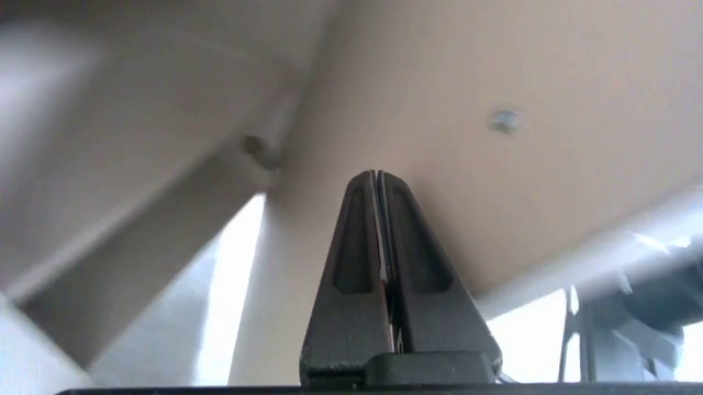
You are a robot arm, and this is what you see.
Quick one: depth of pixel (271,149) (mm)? ~577 millimetres
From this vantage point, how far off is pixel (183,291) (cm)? ~65.2 centimetres
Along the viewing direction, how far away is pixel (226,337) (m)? ~0.650 metres
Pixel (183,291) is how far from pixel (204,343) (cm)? ~10.2 centimetres
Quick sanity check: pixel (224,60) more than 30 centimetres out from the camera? yes
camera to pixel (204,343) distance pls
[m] ~0.629 metres
